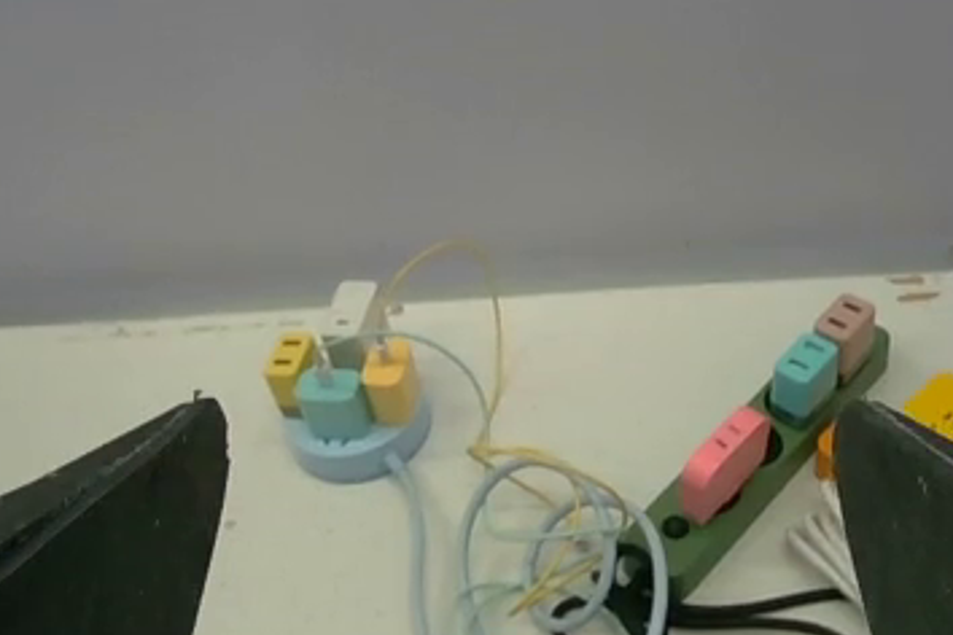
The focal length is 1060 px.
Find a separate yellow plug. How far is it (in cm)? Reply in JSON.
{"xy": [389, 375], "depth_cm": 69.2}
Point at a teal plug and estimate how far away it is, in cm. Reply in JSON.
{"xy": [806, 375], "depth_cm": 64.2}
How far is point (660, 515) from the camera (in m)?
0.637
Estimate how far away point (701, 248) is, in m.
0.844
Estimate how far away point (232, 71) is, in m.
0.751
